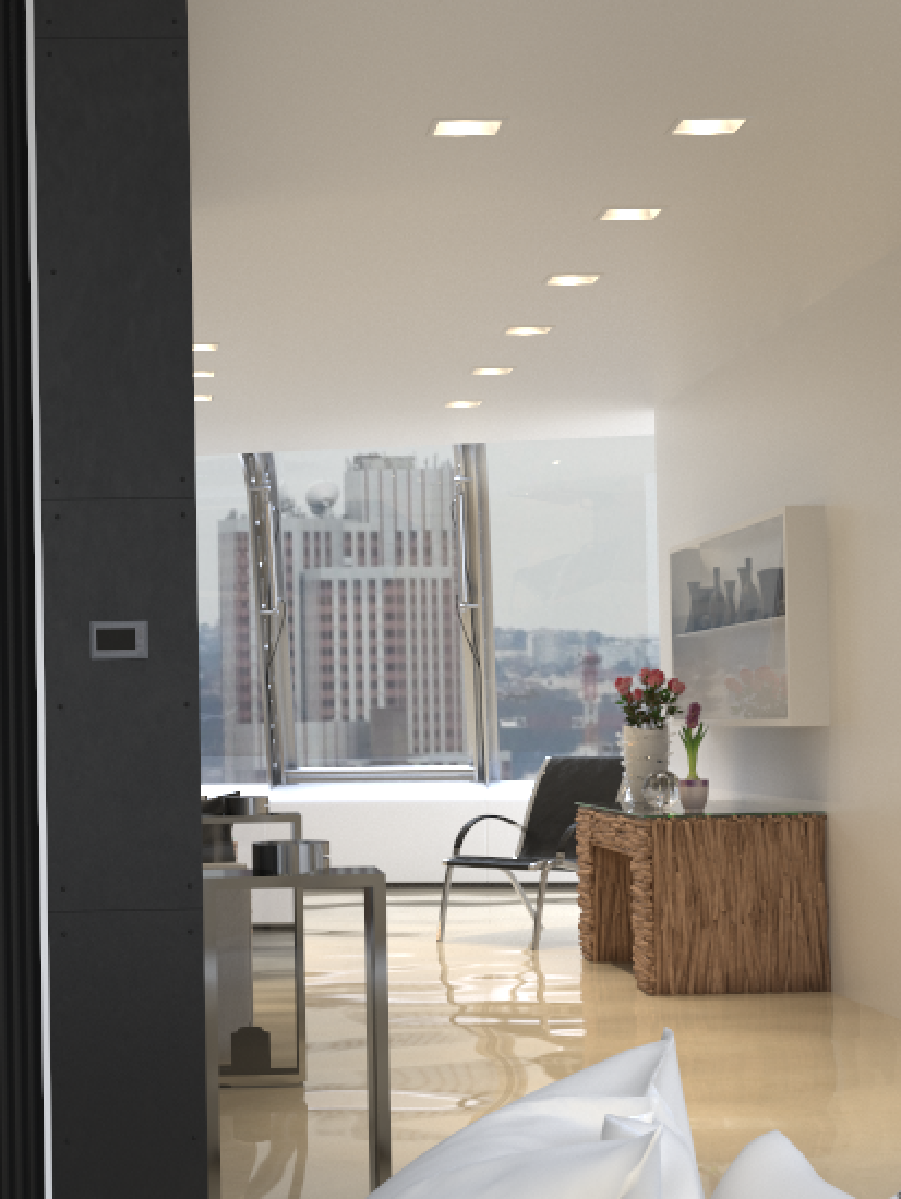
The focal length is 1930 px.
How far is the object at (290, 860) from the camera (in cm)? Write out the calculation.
Edges: (252, 859), (329, 856)
Actual size ~ 15.2 cm
Apparent size = sqrt((329 - 252)**2 + (859 - 856)**2) = 77 px
Distance from the camera = focal length * actual size / apparent size = 1930 * 15.2 / 77 = 381.0 cm
